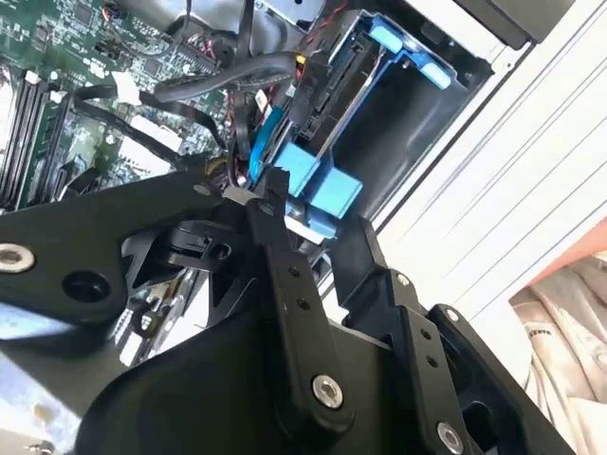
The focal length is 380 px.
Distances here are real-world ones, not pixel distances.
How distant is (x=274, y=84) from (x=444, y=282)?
319mm

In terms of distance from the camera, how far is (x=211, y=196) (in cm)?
10.5

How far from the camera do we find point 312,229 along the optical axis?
0.228 meters

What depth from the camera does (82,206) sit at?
3.08 inches

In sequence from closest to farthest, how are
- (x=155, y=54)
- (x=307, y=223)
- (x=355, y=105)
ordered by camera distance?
(x=355, y=105) → (x=307, y=223) → (x=155, y=54)

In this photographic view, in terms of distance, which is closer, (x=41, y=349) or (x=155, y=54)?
(x=41, y=349)

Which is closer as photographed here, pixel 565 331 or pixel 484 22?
pixel 484 22

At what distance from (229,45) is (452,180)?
9.91 inches

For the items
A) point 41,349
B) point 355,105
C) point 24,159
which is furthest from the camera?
point 24,159

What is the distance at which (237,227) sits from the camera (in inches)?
4.20

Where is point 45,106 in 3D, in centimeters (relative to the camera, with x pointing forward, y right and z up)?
(29.9, -20.8, 9.7)

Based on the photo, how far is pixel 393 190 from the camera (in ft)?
0.708

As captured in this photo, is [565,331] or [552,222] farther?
[565,331]

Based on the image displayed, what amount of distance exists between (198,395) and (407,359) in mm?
46

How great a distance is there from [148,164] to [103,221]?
0.289 metres

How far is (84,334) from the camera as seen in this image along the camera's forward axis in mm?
61

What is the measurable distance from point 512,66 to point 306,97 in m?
0.108

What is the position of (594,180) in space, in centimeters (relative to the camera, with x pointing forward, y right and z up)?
(38.7, 30.4, 4.9)

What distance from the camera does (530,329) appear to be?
60.6 cm

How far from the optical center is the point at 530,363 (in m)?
0.562

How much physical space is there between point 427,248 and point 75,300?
410mm

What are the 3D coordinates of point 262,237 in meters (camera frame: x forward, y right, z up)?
(0.100, -0.011, -0.003)

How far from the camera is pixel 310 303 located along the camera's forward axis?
0.083 metres
